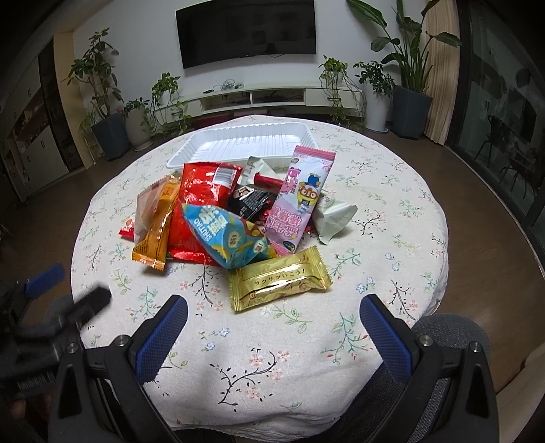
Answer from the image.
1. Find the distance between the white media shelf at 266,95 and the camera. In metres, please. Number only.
1.68
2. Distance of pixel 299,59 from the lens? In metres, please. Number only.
1.48
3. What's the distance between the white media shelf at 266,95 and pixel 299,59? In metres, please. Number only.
0.54
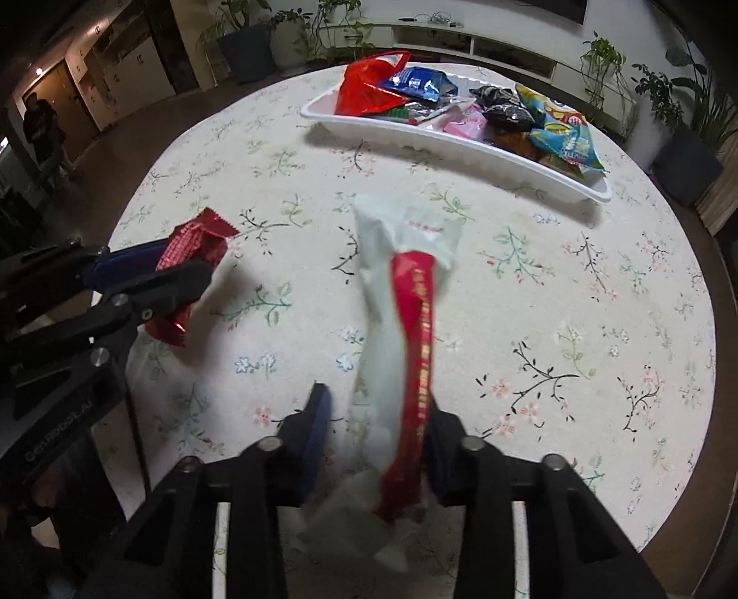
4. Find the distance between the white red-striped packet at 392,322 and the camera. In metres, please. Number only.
0.11
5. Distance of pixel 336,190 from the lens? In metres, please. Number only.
0.18
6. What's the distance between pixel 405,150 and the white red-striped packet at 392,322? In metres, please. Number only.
0.17
